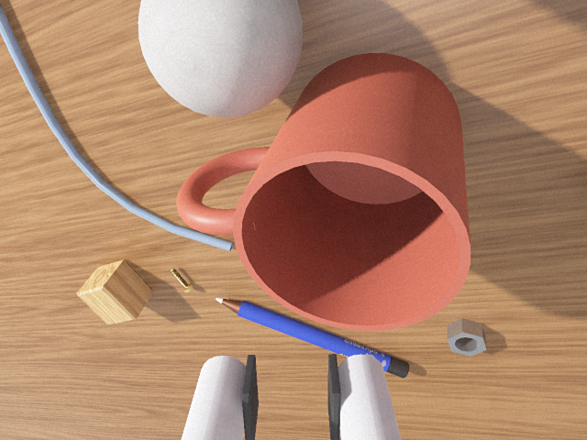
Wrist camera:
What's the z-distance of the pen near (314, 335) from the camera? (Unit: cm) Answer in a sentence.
It's 28.7 cm away.
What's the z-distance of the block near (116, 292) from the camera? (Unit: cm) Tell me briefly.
Around 28.8 cm.
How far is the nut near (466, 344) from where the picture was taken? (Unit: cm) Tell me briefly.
Looks like 26.0 cm.
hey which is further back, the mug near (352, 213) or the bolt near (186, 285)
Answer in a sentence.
The bolt is deeper.
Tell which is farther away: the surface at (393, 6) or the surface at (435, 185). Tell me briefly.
The surface at (393, 6), by depth.
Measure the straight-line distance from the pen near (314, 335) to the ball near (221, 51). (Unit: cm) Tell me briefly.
20.1 cm or so.
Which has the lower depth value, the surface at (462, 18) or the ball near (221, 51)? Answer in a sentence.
The ball near (221, 51) is closer to the camera.
